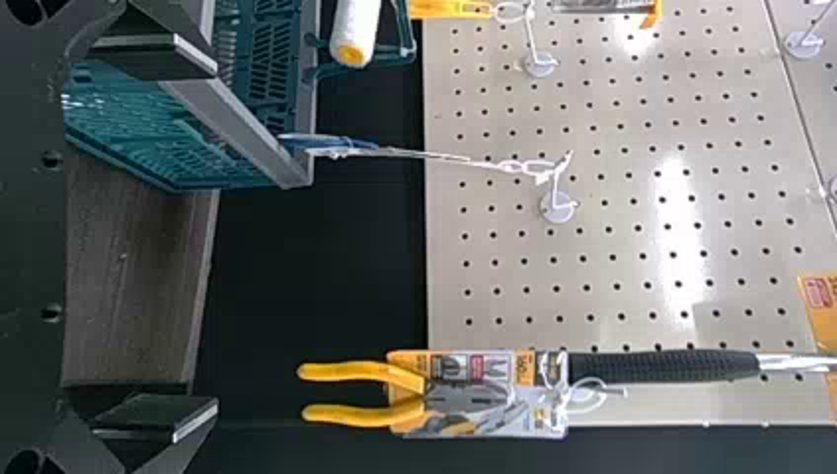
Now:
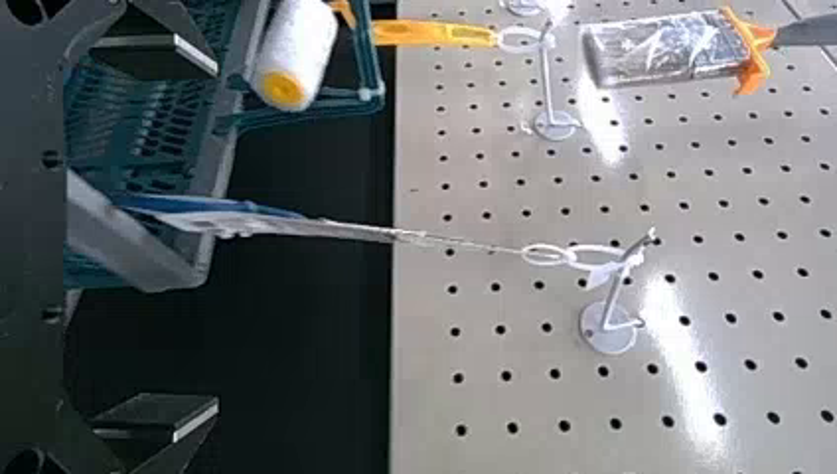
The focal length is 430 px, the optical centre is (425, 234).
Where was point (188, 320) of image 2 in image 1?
[296, 206]
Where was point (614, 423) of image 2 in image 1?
[553, 259]
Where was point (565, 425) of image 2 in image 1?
[524, 261]
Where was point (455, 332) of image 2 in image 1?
[463, 210]
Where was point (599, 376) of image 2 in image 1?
[547, 235]
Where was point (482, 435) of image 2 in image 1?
[478, 266]
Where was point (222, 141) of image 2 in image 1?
[309, 87]
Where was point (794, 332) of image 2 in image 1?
[669, 209]
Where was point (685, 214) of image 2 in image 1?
[620, 132]
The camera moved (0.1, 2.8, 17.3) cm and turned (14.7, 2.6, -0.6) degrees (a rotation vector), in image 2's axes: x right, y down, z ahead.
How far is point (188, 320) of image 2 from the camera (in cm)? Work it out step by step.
Same point in image 1: (296, 206)
Lens distortion: small
With the camera's turn undone = (296, 206) rotated by (-14.7, -2.6, 0.6) degrees = (272, 316)
Shift in x = 272 − 188 = 84 px
Pixels from centre = 272 − 425 = -153 px
Depth = (focal length × move right − pixels from centre × move ahead) ÷ shift = (430 × 0.1 − (-153) × 17.3) ÷ 84 = (43 − (-2646.9)) ÷ 84 = 2689.9 ÷ 84 = 32.0 cm
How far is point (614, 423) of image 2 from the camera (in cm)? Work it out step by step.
Same point in image 1: (553, 259)
Lens distortion: small
With the camera's turn undone = (553, 259) rotated by (-14.7, -2.6, 0.6) degrees = (537, 374)
Shift in x = 537 − 614 = -77 px
Pixels from centre = 537 − 425 = 112 px
Depth = (focal length × move right − pixels from centre × move ahead) ÷ shift = (430 × 0.1 − 112 × 17.3) ÷ (-77) = (43 − 1937.6) ÷ (-77) = -1894.6 ÷ (-77) = 24.6 cm
